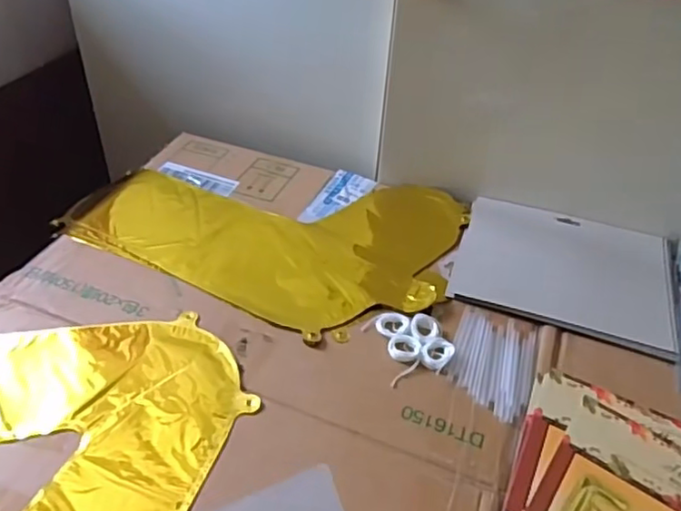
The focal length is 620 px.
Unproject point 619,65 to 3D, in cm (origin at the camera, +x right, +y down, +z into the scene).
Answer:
(30.4, -20.7, 67.8)

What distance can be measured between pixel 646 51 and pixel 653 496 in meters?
0.454

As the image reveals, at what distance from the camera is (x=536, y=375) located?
525mm

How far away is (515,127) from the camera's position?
0.734 metres

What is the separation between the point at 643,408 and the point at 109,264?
490 millimetres

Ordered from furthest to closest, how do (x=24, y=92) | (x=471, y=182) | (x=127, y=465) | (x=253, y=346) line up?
(x=24, y=92), (x=471, y=182), (x=253, y=346), (x=127, y=465)

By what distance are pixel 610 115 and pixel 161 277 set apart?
518 millimetres

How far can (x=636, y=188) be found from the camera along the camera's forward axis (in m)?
0.702

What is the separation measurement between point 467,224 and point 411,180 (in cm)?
11.3

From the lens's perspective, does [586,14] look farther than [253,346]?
Yes

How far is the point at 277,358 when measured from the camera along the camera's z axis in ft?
1.717

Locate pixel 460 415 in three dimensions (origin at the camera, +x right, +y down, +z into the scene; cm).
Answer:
(9.4, 12.5, 49.4)

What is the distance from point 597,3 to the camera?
2.177 ft

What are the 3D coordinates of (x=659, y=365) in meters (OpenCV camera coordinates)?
(0.277, 0.095, 0.550)

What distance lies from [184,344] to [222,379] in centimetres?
5.0

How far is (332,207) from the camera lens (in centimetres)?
69.0

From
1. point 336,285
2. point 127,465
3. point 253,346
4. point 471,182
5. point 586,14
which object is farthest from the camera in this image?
point 471,182

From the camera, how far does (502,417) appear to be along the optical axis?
49.4 centimetres

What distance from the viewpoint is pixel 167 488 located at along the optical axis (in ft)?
1.424

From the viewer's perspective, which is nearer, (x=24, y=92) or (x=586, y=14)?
(x=586, y=14)

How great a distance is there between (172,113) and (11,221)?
1.105 ft

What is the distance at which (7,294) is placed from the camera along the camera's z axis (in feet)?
1.865

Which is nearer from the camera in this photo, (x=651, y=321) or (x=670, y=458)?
(x=670, y=458)
